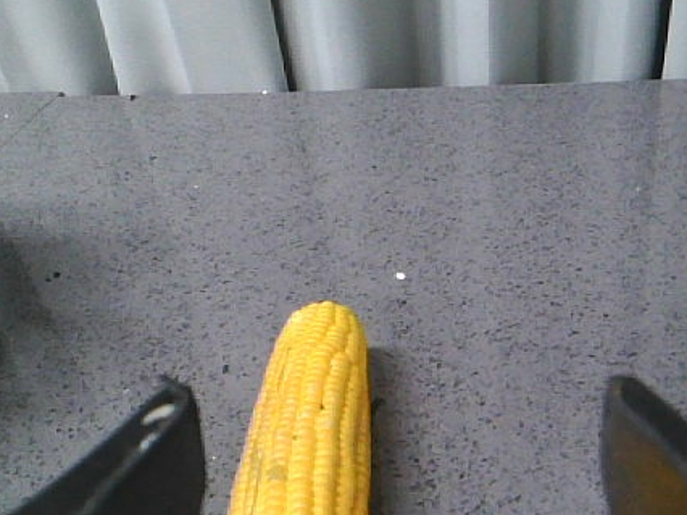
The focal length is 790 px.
Input: Pixel x=162, y=94 — depth, in cm?
Output: 69.6 cm
Input: How far does pixel x=576, y=477 lie from the point of view of this shot, in cm?
Output: 32.3 cm
Input: Tell me how far into the scene pixel x=33, y=506 sits, measured from the camera. Use cm.
Output: 8.7 cm
Input: What's the range from the camera to pixel x=368, y=485, in cm?
Output: 30.5 cm
Input: distance camera pixel x=74, y=312
Use cm.
Output: 45.3 cm
